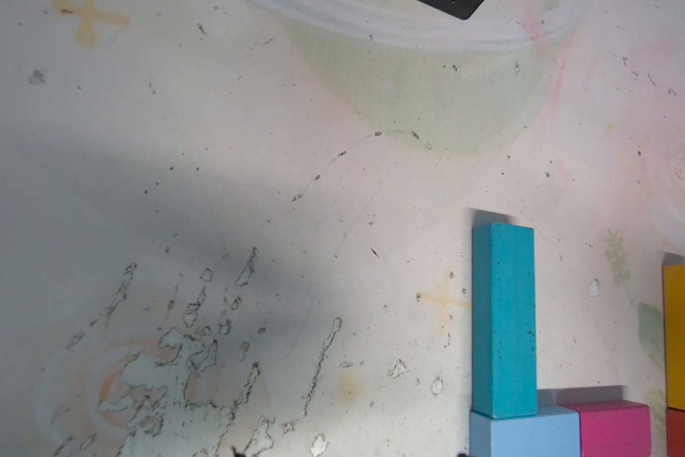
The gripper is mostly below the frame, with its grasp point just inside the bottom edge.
- Give the horizontal offset in the image from the fingertips to the teal bar near (504, 319). A rough figure will do. Say it as you would aloud.
- Right by three inches.
- Give the along-axis distance from the fingertip plane to the teal bar near (504, 319). A rough figure will do. Say it as you would aloud.
- Three inches.
